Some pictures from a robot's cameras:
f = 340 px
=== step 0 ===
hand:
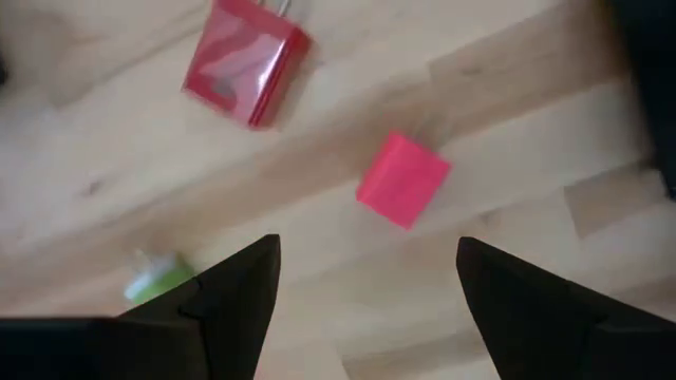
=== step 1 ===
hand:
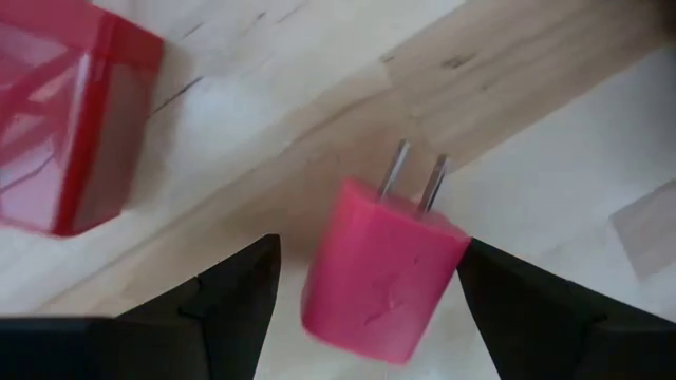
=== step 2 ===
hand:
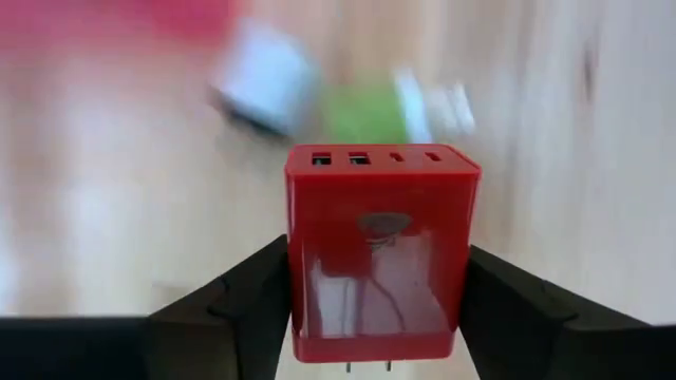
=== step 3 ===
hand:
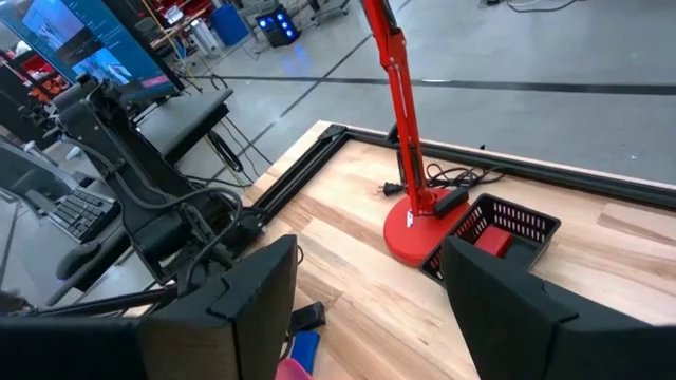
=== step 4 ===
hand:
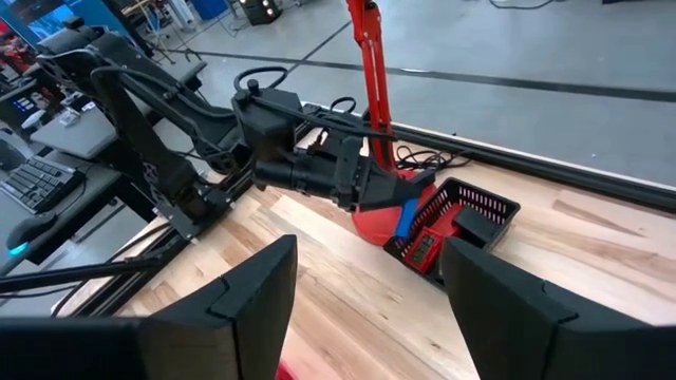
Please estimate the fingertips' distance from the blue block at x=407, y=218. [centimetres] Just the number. 33.7
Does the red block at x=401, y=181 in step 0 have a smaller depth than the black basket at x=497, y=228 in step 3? Yes.
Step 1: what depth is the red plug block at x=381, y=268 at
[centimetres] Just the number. 8.4
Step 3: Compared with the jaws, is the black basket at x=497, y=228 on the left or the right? right
